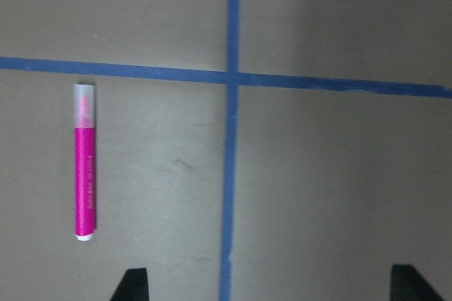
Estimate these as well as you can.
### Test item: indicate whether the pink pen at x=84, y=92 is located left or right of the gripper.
left

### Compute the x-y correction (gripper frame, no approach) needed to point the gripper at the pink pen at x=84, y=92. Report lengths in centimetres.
14.0 left and 7.1 up

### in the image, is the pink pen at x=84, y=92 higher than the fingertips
yes

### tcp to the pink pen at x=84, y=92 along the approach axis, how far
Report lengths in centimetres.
18.0

